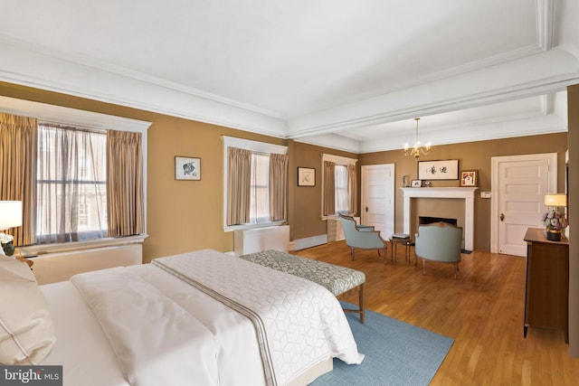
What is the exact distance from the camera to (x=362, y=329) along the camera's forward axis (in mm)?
2541

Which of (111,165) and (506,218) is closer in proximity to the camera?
(111,165)

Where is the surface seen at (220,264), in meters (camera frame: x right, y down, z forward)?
(-0.67, 0.69, 2.44)

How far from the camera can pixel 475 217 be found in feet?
18.6

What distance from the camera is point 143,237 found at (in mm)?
3480

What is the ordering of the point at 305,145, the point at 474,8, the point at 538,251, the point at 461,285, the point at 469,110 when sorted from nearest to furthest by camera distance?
the point at 474,8
the point at 538,251
the point at 461,285
the point at 469,110
the point at 305,145

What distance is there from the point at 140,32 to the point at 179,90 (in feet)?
4.45

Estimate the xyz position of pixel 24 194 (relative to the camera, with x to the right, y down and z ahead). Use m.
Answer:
(-2.81, 0.02, 2.68)

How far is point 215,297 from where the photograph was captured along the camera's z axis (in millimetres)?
1736

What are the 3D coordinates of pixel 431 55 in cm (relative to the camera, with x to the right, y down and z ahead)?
(155, -149, 274)

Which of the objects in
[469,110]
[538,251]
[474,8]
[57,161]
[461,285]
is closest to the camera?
[474,8]

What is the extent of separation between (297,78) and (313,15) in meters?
1.21

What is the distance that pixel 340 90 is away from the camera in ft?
12.3

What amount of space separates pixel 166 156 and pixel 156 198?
63cm

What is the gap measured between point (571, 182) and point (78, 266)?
5.21m

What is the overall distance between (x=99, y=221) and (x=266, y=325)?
2.89 metres

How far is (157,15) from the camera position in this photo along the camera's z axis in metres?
2.14

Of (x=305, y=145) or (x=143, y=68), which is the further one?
(x=305, y=145)

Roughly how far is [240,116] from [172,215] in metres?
2.05

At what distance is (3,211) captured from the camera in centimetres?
216

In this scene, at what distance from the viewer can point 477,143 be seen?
5.68 meters

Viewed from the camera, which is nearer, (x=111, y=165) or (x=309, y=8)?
(x=309, y=8)

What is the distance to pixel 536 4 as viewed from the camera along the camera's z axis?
1.95 meters
